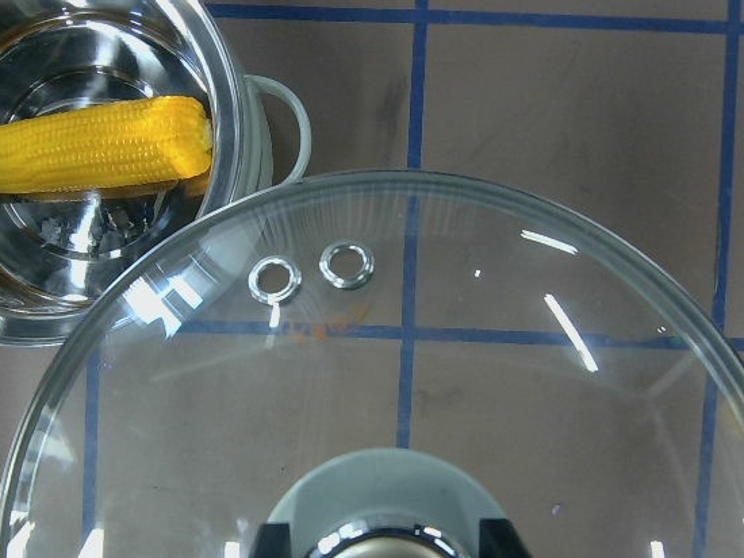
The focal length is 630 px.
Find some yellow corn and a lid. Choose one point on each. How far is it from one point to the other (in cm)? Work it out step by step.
Yellow corn: pixel (141, 141), depth ≈ 37.5 cm
Lid: pixel (457, 320), depth ≈ 44.2 cm
Difference across the image ≈ 22.9 cm
Depth difference = 44.2 − 37.5 = 6.7 cm
Distance = √(difference across the image² + depth difference²) = √(22.9² + 6.7²) = 23.9 cm
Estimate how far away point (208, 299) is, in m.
0.23
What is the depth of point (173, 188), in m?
0.41
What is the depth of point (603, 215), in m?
0.47
